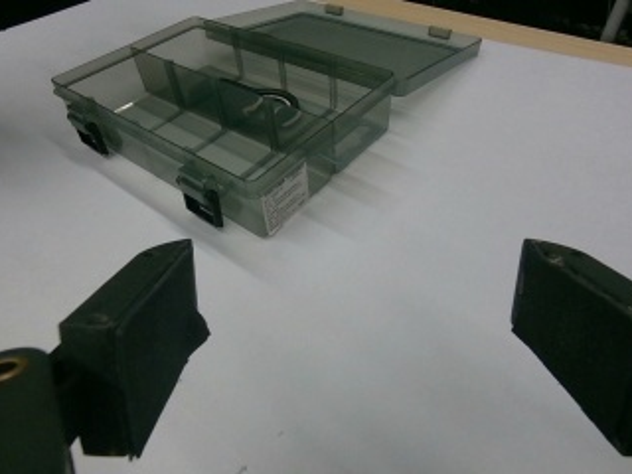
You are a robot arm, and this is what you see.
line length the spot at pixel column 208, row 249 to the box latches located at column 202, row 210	2 centimetres
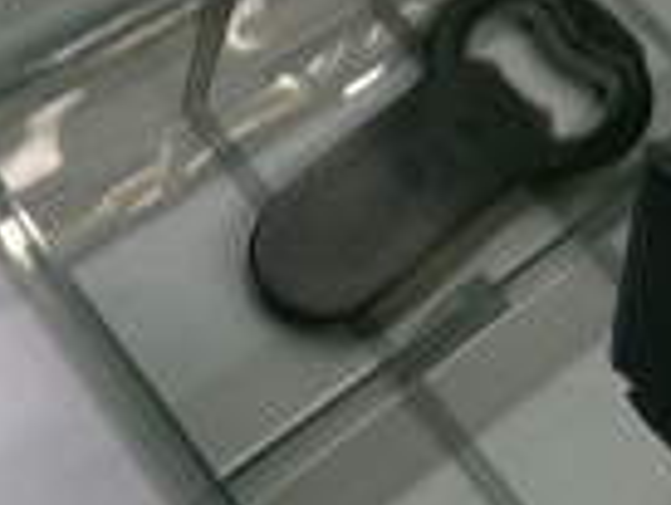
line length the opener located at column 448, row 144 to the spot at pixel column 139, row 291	6 centimetres
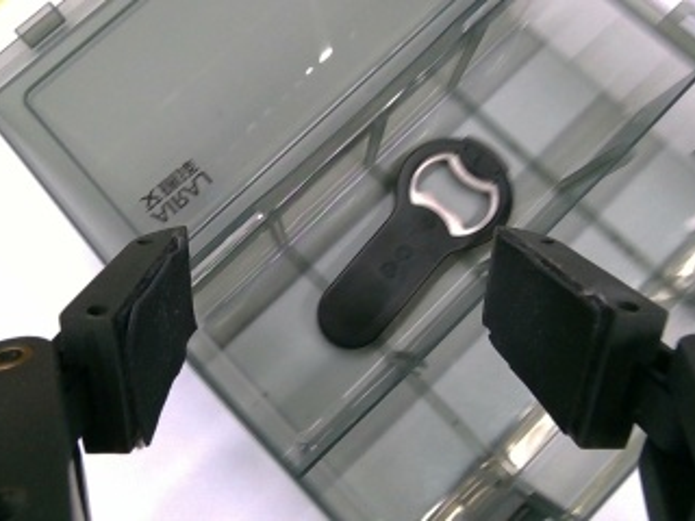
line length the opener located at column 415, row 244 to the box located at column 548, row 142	7 centimetres
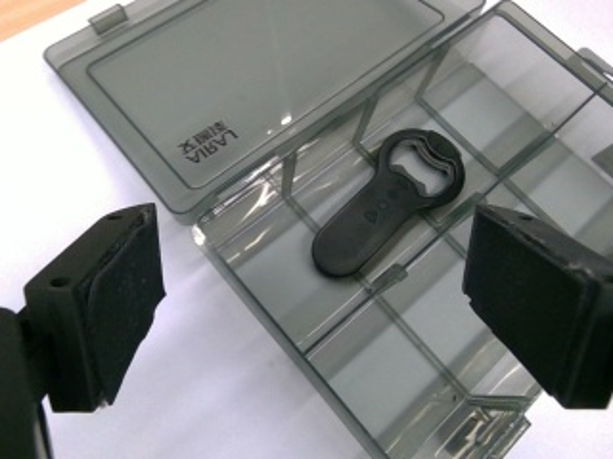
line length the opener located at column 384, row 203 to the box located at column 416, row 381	8 centimetres
